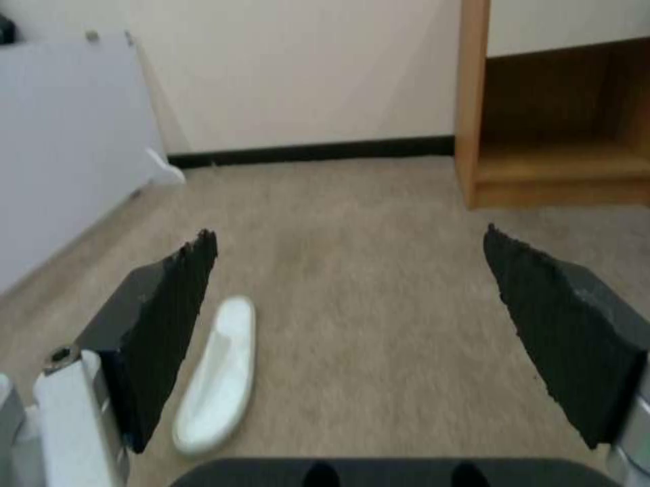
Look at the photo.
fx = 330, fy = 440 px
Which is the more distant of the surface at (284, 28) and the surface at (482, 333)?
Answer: The surface at (284, 28).
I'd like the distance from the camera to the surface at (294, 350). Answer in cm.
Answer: 58.5 centimeters.
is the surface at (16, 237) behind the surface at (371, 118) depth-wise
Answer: Nope.
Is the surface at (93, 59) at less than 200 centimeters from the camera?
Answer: Yep.
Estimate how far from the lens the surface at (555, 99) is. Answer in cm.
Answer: 94.2 centimeters.
